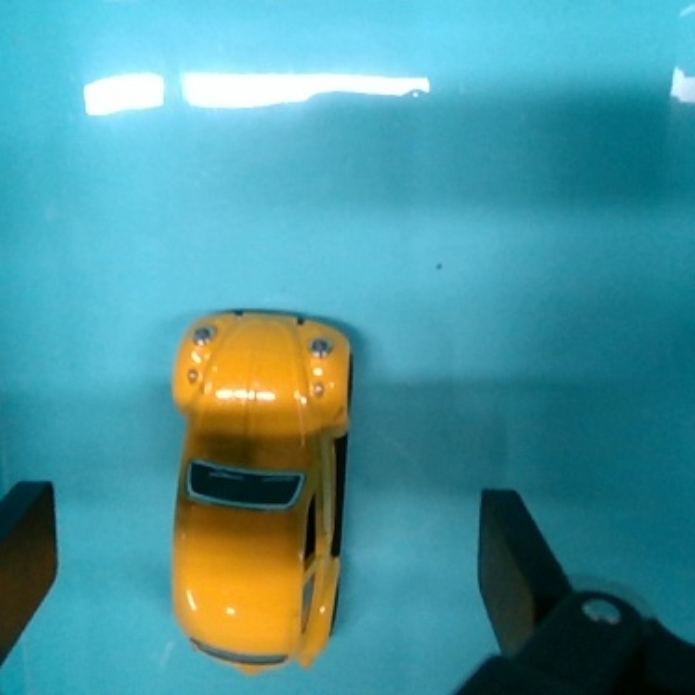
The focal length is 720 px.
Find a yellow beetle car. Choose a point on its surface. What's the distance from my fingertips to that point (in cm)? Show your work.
Where the fingertips would meet: at (269, 529), depth ~ 16.4 cm
Yellow beetle car: at (253, 500), depth ~ 18.1 cm
Ahead = object depth - fingertip depth = 18.1 - 16.4 = 1.7 cm
Right of the fingertips ~ -0.5 cm
Down from the fingertips ~ -0.1 cm
Straight-line distance = sqrt(ahead**2 + right**2 + down**2) = sqrt(1.7**2 + (-0.5)**2 + (-0.1)**2) = 1.8 cm
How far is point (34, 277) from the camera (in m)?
0.216
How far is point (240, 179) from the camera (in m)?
0.203
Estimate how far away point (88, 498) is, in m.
0.229
